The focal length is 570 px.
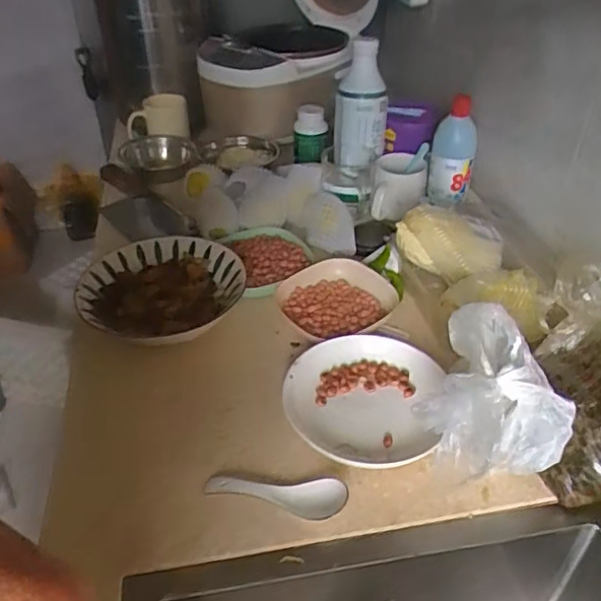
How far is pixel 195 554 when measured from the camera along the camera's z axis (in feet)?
1.644

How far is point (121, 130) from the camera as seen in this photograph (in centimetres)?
136.8

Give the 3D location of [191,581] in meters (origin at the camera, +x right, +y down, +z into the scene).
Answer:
(-0.093, 0.238, 0.487)

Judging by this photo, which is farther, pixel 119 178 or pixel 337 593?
pixel 119 178

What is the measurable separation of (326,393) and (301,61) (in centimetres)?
64.1

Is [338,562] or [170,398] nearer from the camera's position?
[338,562]

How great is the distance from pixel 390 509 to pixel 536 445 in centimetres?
14.4

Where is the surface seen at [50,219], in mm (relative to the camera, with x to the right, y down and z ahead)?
(-1104, -356, 2533)

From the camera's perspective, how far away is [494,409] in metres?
0.445

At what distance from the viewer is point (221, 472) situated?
1.852 feet

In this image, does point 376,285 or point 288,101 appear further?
point 288,101

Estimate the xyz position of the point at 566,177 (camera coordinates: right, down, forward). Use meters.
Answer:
(0.310, -0.144, 0.669)

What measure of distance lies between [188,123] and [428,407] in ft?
3.167

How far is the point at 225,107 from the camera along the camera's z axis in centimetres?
114.0

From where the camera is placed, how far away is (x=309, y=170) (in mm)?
899

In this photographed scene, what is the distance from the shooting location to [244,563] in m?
0.497

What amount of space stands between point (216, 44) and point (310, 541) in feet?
3.073

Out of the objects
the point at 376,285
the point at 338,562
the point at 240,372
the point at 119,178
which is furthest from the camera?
the point at 119,178

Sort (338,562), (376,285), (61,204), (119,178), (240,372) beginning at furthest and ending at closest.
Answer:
(61,204)
(119,178)
(376,285)
(240,372)
(338,562)

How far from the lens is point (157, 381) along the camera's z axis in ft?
2.121

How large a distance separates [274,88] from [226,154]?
0.530 feet

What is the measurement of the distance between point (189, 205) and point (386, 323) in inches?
15.51

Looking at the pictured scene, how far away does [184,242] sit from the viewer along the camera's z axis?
802 mm
